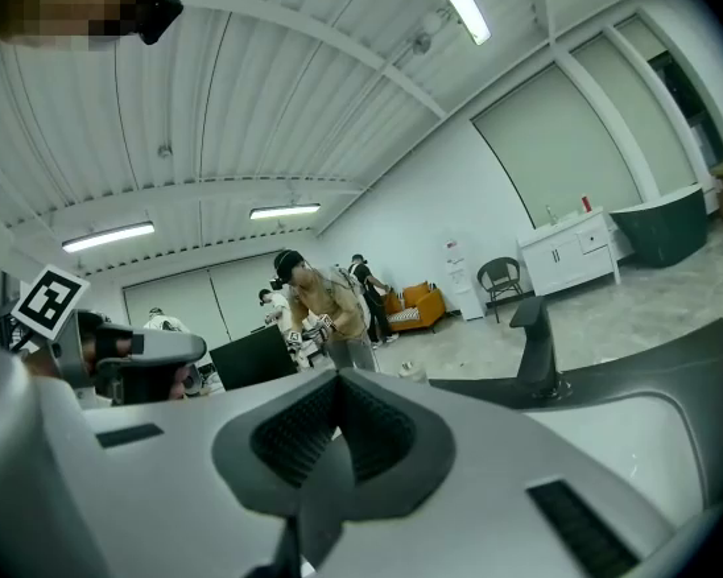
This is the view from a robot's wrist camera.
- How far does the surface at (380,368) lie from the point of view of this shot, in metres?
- About 2.461 m
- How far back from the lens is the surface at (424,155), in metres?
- About 2.695 m
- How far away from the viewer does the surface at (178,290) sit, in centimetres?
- About 289.0 cm
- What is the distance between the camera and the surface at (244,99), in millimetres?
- About 1082 mm
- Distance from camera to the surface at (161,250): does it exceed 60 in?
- Yes
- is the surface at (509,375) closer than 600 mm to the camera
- No
